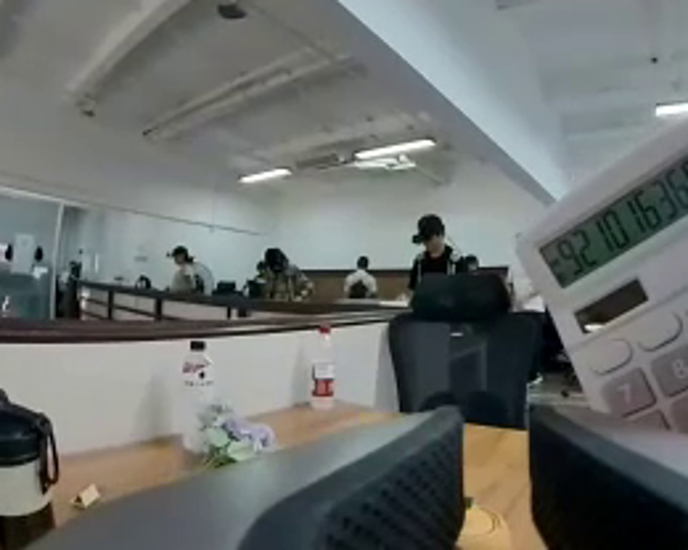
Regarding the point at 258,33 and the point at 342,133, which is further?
the point at 342,133

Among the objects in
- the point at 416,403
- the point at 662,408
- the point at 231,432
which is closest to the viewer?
the point at 662,408

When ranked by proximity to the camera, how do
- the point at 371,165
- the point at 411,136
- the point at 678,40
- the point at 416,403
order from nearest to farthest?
the point at 416,403 → the point at 678,40 → the point at 411,136 → the point at 371,165

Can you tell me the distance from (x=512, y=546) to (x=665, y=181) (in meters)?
0.518

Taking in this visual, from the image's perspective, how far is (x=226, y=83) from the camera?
4.531m

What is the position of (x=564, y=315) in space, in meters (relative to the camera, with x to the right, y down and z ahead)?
(0.084, 0.018, 0.139)

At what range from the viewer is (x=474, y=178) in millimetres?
4852

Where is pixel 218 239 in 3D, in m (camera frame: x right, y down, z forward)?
(-1.877, -0.502, 6.212)

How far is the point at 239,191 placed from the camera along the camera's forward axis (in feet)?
20.870

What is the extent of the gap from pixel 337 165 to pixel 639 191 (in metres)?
5.518

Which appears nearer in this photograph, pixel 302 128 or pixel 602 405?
pixel 602 405

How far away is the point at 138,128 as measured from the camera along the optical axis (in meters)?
5.577

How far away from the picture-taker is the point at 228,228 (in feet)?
20.637

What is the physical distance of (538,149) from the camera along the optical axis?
3.273m

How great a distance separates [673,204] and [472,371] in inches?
50.32

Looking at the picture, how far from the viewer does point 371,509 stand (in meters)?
0.082

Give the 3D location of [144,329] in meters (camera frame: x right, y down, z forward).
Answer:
(-0.421, 0.117, 0.872)

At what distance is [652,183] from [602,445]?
99 mm

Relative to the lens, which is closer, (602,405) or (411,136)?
(602,405)

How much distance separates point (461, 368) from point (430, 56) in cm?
152.2

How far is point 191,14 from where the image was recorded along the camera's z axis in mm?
3374

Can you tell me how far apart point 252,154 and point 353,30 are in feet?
16.133

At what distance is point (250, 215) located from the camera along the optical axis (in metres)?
6.388
